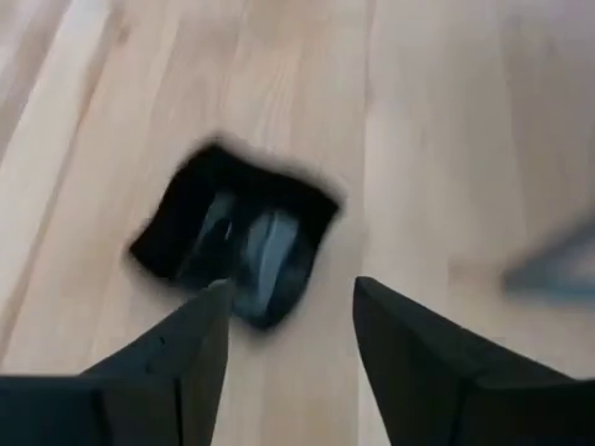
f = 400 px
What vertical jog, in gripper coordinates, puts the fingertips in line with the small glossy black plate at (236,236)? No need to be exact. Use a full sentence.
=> The gripper's vertical error to the small glossy black plate at (236,236), expressed in its own frame, is 21 millimetres down.
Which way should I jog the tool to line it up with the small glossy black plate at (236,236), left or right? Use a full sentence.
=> From the hand's current position, the small glossy black plate at (236,236) is to the left.
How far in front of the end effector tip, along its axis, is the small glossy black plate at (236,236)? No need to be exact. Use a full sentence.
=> The fingertips would come level with the small glossy black plate at (236,236) after a forward move of 92 millimetres.
